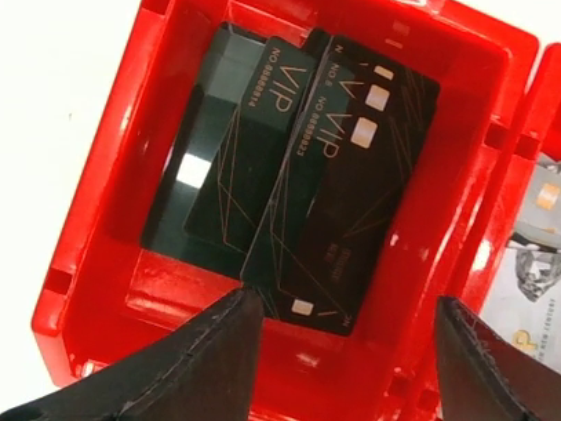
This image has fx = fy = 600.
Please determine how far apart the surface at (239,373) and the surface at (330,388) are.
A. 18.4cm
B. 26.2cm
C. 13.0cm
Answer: C. 13.0cm
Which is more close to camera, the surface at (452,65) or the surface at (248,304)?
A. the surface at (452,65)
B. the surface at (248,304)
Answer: B. the surface at (248,304)
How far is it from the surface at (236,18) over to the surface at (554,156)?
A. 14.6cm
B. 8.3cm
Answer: A. 14.6cm
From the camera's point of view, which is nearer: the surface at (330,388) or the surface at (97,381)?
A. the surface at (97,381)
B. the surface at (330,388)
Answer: A. the surface at (97,381)
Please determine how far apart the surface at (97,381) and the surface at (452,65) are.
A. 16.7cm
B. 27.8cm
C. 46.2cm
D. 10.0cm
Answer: A. 16.7cm
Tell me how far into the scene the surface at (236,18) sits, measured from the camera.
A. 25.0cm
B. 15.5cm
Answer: A. 25.0cm
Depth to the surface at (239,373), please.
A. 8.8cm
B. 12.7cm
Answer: B. 12.7cm
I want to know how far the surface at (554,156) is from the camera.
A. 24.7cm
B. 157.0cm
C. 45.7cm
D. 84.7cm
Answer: A. 24.7cm
